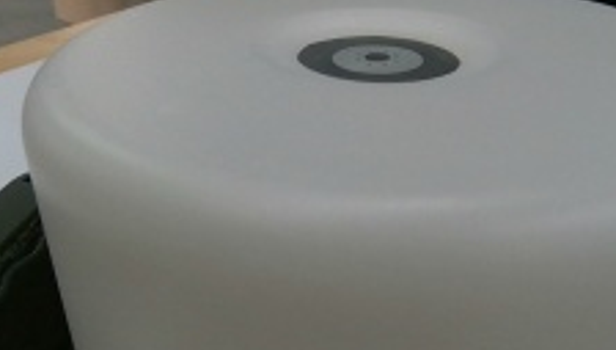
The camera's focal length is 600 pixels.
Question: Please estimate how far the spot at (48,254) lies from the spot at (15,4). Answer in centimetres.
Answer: Approximately 202.9 cm.

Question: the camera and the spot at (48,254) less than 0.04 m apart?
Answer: no

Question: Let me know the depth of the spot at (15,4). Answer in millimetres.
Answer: I'd say 1827 mm.

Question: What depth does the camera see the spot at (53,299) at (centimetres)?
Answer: Approximately 7.9 cm.

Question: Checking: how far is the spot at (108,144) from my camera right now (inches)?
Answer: About 2.0 in from the camera.

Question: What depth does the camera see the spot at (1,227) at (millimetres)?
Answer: It's 75 mm away.

